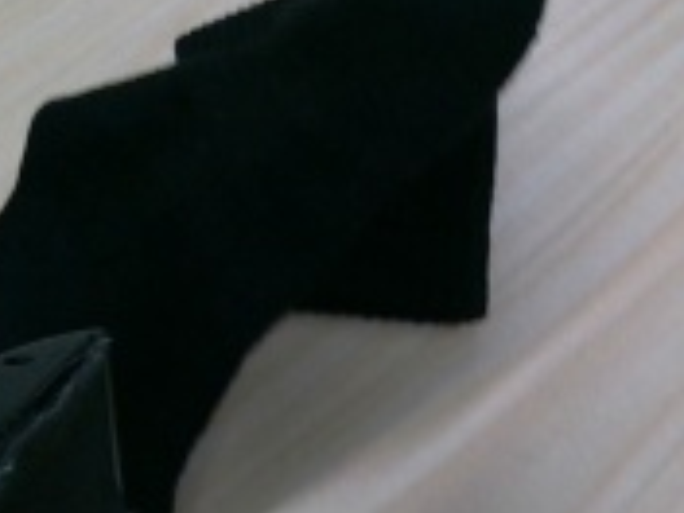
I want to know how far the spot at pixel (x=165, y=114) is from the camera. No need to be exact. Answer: 7 inches
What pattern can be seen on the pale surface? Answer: Diagonal wood-grain-like streaks.
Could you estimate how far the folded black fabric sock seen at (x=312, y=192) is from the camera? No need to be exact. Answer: 7 inches
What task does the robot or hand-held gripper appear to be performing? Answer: It appears to be reaching for or handling the black fabric item on the pale surface.
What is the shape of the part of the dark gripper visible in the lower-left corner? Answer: It is angular, with a pointed upper corner.
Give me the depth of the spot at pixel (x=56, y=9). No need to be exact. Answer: 9 inches
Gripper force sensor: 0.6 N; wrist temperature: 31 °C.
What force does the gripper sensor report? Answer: 0.6 N
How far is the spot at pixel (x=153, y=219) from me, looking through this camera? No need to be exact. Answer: 7 inches
